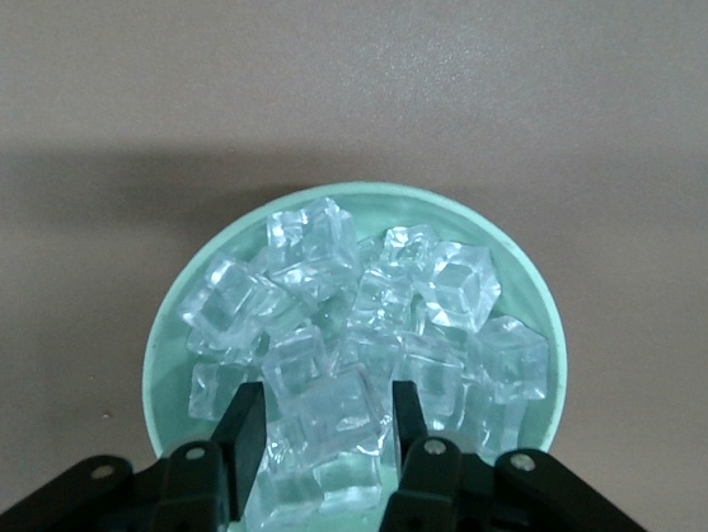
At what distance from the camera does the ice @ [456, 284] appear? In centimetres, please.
Around 16.9cm

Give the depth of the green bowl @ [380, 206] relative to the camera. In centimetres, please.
Around 16.6cm

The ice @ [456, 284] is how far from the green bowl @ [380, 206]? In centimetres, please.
Around 3.8cm

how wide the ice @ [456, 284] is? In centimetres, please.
Around 2.8cm

